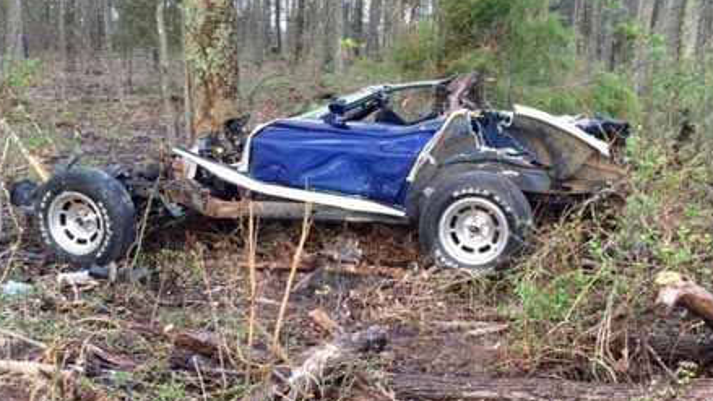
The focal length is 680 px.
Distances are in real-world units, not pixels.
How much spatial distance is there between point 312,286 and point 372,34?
21.9 metres

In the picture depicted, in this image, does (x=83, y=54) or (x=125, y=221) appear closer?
(x=125, y=221)

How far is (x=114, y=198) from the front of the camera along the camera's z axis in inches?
200

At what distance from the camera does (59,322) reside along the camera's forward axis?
14.0 ft

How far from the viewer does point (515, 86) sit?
7.67 metres

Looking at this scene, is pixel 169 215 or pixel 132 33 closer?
pixel 169 215

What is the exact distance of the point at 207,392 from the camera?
137 inches

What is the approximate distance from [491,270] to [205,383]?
2.25 meters

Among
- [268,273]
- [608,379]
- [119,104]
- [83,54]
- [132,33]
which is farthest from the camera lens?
[83,54]

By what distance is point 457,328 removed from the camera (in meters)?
4.46

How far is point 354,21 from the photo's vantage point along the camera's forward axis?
30.7 meters

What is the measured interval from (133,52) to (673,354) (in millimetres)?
20850

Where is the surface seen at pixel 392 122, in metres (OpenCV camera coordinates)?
(0.31, -0.69, 5.99)

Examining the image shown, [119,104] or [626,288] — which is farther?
[119,104]

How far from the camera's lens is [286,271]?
539 centimetres

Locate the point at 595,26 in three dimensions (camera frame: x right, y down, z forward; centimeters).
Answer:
(656, -479, 1866)

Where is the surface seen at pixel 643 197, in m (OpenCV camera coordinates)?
(1.60, -0.02, 3.83)

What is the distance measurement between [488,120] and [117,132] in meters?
8.38

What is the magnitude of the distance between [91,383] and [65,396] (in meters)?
0.13

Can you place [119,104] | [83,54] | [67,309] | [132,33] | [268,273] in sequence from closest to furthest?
[67,309], [268,273], [119,104], [132,33], [83,54]

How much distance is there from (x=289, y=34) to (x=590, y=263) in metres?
23.9

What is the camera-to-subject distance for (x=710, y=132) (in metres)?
5.89

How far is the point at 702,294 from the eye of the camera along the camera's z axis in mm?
3325
